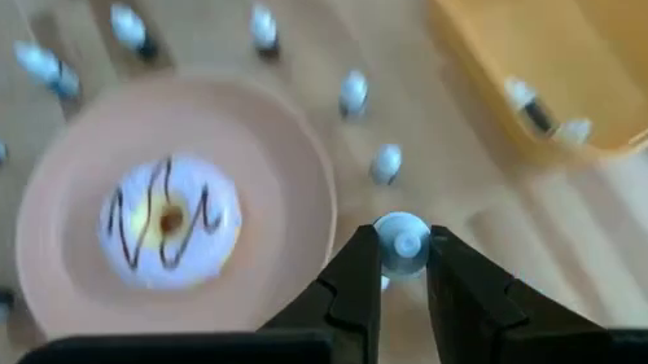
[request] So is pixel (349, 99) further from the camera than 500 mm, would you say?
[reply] Nope.
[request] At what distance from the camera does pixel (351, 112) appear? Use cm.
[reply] Maybe 30.6 cm.
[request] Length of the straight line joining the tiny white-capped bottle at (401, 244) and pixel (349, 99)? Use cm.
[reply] It comes to 19.1 cm.
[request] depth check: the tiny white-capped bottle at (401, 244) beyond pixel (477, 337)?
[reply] Yep.
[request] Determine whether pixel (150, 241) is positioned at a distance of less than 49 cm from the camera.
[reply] Yep.
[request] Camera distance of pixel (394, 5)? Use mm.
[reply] Around 340 mm.
